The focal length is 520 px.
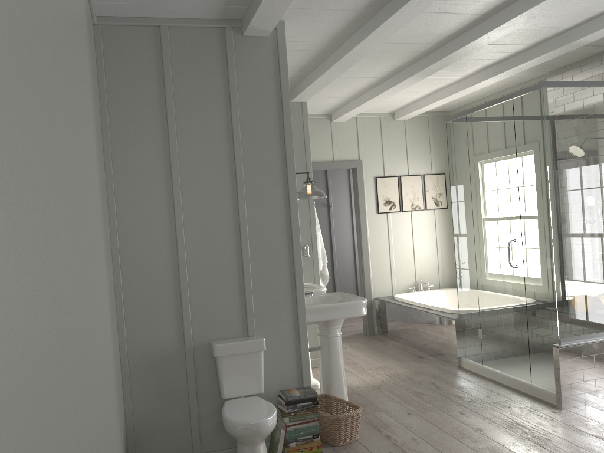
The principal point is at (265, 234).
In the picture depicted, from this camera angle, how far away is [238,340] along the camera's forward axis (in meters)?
3.20

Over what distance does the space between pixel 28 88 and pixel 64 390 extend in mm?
498

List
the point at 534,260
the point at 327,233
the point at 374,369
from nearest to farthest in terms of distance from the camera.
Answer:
the point at 534,260, the point at 374,369, the point at 327,233

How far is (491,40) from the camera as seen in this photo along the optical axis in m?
3.77

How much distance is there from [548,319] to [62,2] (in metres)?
3.84

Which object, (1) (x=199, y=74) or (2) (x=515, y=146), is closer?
(1) (x=199, y=74)

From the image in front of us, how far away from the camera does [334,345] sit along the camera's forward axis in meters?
3.82

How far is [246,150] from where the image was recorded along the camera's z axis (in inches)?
130

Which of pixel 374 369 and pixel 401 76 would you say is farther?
pixel 374 369

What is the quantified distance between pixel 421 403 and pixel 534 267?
135cm

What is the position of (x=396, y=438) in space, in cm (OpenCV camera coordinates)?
(87, 135, 346)

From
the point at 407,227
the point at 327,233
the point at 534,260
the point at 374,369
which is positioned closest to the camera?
the point at 534,260

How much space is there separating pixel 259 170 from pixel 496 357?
8.99 feet

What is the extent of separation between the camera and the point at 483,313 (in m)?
4.60

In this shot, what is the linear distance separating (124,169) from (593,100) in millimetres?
3404

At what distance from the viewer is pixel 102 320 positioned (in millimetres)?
1932

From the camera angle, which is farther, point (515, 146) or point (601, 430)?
point (515, 146)

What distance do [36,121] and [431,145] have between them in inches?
256

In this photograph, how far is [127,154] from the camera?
3.13 m

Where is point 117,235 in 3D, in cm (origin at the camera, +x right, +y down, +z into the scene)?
(-88, 1, 311)

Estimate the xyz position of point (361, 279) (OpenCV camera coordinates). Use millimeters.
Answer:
(1212, 562, 6560)

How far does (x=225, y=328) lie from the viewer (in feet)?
10.7

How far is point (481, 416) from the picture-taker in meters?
3.72
